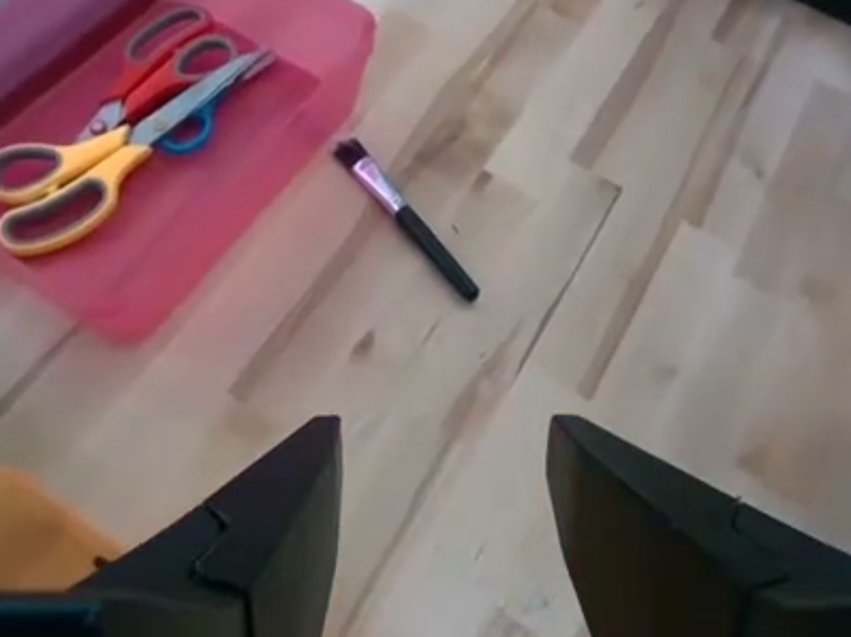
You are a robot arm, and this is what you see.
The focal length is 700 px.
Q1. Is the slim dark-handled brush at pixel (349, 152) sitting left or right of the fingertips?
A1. With the gripper as reference, the slim dark-handled brush at pixel (349, 152) sits to the left.

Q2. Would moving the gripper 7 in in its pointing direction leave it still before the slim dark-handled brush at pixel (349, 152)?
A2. Yes.

